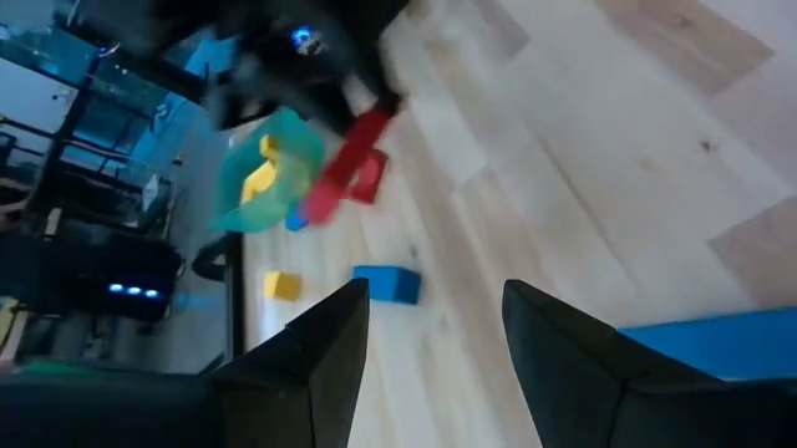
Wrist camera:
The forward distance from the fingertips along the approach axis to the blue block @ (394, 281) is 0.211 m.
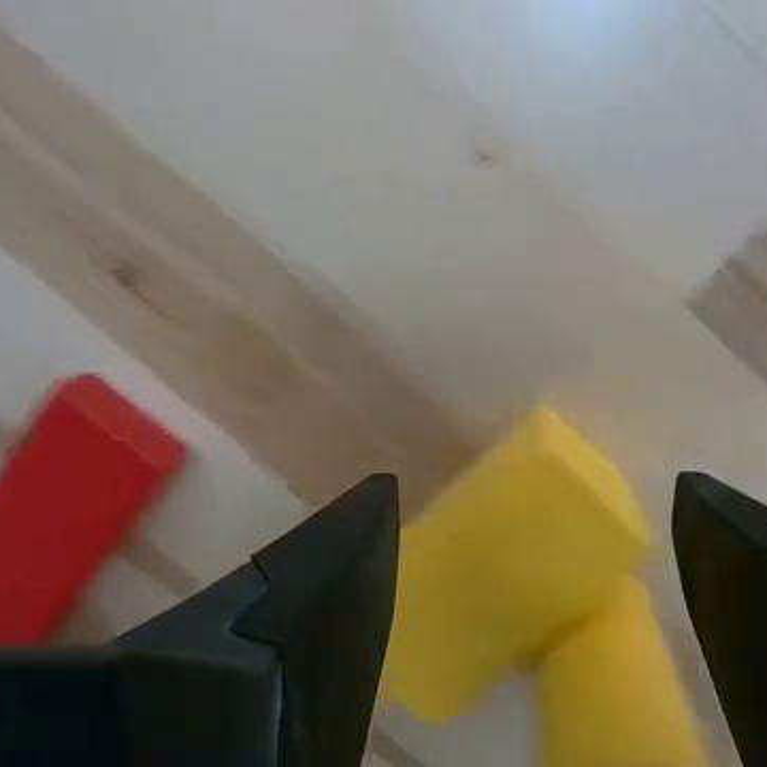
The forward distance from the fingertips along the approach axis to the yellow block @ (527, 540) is 0.014 m.
